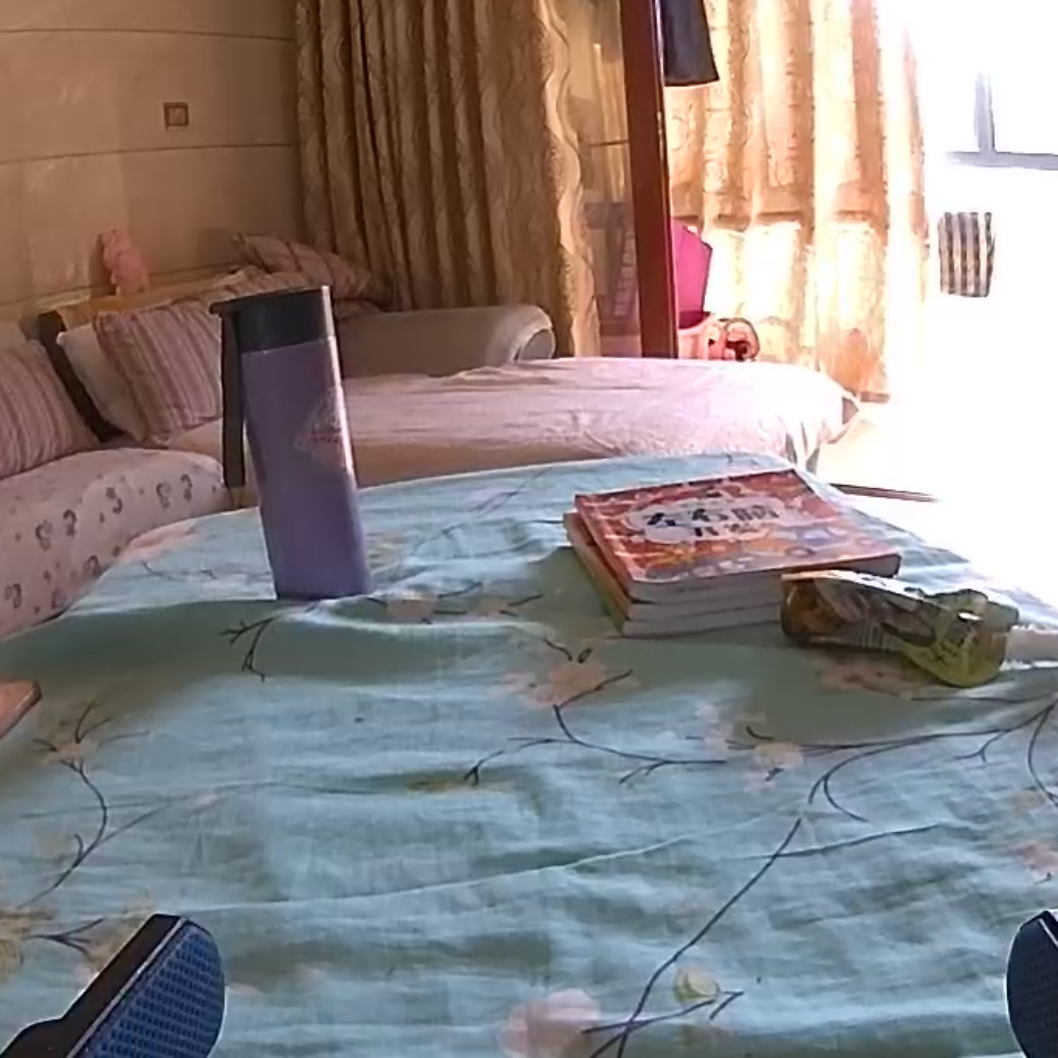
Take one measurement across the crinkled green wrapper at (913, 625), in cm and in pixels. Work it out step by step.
Physical span ≈ 11.6 cm
Edges: (783, 593), (1007, 649)
Span in pixels = √((1007 - 783)² + (649 - 593)²) = 231 px
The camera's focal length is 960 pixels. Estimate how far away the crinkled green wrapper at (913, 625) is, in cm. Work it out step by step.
Distance from the camera = focal length · physical span / span in pixels = 960 · 11.6 / 231 = 48.2 cm
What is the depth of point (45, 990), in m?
0.27
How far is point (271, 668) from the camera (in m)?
0.49
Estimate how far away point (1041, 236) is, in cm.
314.0
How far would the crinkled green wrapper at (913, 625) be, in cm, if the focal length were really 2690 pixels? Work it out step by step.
Distance from the camera = focal length · physical span / span in pixels = 2690 · 11.6 / 231 = 135.1 cm
